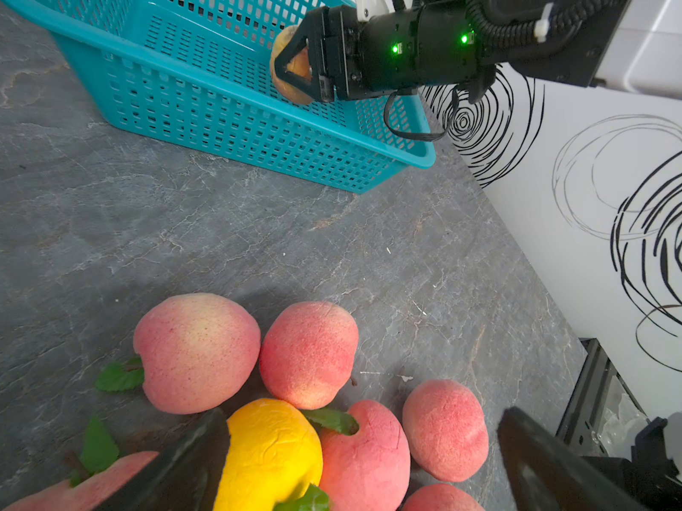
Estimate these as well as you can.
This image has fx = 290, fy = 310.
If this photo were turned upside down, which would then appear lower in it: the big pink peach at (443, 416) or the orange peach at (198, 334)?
The orange peach.
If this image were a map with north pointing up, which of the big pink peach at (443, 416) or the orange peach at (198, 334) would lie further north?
The orange peach.
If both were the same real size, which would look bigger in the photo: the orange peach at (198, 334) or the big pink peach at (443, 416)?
The orange peach.
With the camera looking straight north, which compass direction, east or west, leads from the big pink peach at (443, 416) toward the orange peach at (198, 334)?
West.
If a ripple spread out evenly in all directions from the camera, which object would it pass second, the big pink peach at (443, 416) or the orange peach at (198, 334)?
The big pink peach.
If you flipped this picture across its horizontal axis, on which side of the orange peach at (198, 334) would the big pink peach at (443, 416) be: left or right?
Right.
